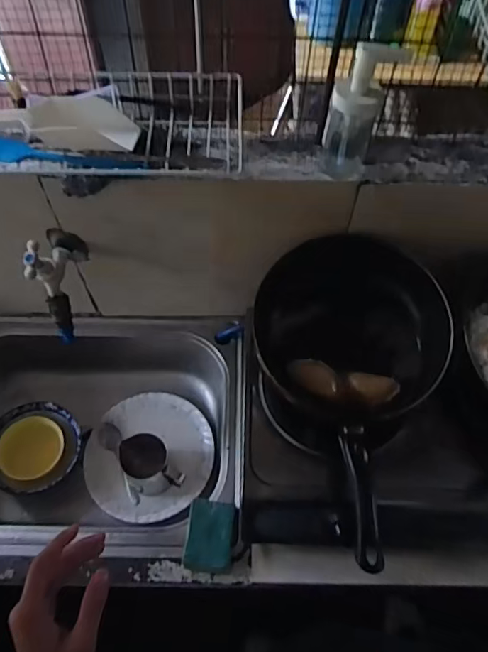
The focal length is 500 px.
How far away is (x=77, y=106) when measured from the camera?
58.8 centimetres

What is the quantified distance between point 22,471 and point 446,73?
91.7 centimetres

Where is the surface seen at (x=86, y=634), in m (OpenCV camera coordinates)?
(-0.133, 0.261, 0.425)

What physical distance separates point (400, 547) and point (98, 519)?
532mm

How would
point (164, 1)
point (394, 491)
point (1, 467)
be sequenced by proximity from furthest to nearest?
point (1, 467)
point (394, 491)
point (164, 1)

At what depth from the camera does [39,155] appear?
1.997 ft

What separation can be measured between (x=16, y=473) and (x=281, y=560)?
49.1 cm

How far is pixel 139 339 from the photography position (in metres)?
1.013

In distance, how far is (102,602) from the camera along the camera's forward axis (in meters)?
0.440

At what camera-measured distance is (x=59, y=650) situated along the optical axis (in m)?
0.415

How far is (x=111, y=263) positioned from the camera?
2.962ft

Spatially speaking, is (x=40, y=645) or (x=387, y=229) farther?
(x=387, y=229)

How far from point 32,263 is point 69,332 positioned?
0.424 ft

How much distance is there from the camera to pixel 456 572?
2.519 feet

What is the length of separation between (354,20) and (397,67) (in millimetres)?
89

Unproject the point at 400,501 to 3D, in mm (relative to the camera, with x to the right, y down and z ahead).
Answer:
(247, 277, 793)

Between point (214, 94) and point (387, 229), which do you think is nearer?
point (214, 94)

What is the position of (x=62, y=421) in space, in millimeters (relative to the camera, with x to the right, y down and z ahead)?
(-348, 183, 966)

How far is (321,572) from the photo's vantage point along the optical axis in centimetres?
74.6

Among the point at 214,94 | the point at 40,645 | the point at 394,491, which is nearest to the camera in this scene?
the point at 40,645

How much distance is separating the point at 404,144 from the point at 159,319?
1.813 ft

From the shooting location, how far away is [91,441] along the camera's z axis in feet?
3.233

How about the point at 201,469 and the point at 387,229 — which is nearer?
the point at 387,229
